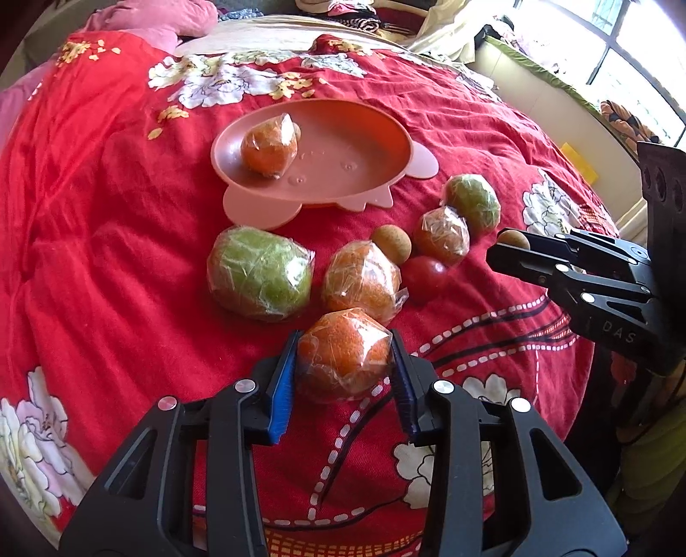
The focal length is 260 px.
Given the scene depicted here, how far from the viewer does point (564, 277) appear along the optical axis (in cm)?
10.1

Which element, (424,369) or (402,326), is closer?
(424,369)

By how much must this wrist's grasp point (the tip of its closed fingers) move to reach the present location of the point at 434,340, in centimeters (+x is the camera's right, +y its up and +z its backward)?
(5.2, -0.3, -0.9)

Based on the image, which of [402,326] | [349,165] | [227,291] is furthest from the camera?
[349,165]

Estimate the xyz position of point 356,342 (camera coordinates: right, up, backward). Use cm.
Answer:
(0.5, -2.6, -9.7)

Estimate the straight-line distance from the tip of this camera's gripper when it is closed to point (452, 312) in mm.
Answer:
71

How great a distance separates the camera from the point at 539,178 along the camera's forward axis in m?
0.243

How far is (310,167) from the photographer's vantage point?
19.4cm

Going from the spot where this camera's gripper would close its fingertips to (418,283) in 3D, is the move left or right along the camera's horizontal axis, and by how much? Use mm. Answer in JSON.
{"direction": "right", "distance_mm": 43}

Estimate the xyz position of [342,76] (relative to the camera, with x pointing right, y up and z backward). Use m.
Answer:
(0.000, 0.271, -0.289)

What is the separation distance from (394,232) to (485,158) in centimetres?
18.3

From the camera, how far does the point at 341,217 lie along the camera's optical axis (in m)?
0.172

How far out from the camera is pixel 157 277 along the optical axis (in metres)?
0.123

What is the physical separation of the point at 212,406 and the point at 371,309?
0.264 ft

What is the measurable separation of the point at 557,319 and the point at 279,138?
0.263 meters

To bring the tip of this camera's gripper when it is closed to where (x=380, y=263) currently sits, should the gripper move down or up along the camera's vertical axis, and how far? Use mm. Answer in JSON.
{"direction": "up", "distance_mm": 40}

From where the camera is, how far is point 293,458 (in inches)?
3.76

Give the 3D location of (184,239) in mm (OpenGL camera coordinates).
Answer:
(-96, 21, -138)

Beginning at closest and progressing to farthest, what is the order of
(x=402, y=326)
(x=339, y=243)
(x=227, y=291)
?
(x=227, y=291), (x=402, y=326), (x=339, y=243)

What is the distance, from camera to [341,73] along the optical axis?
0.291m

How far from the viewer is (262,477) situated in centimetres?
8.7

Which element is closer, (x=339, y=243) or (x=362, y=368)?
(x=362, y=368)

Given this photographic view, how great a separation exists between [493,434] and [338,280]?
0.302 ft

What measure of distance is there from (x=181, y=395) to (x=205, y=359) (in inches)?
0.86

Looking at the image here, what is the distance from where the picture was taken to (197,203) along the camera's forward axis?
150 millimetres

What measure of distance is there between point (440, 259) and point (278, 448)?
0.447 ft
